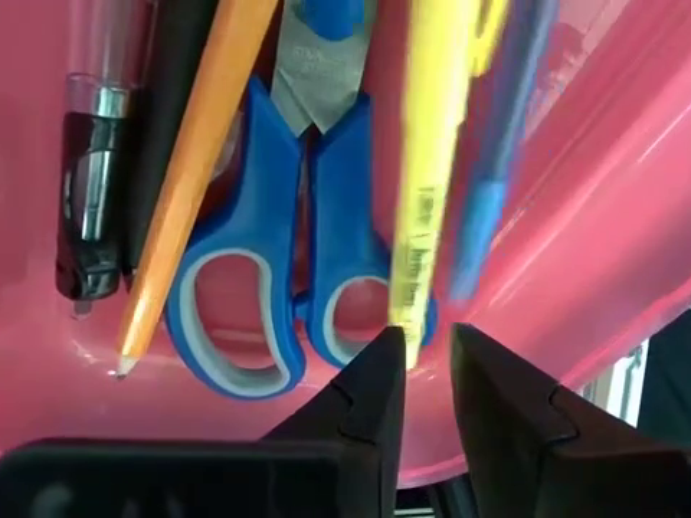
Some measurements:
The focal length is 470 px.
So which is further, the orange pencil near (193, 160) or pixel (405, 323)? pixel (405, 323)
Estimate the camera's range to the blue pen near (494, 173). In cm, please. about 10.6cm
What's the camera depth reading for pixel (362, 284)? In cm, please. about 13.0cm
What's nearer the camera in this picture, the black pen near (92, 189) or pixel (333, 410)? pixel (333, 410)
Camera distance of pixel (233, 278)? In cm, please. about 12.2cm
Is the gap between the camera and pixel (523, 400) smaller than 14cm? yes
Find the depth of pixel (136, 207). In cm, please. about 9.8cm
So how far away from us is pixel (114, 383) in this picture? In cm, please. about 14.2cm
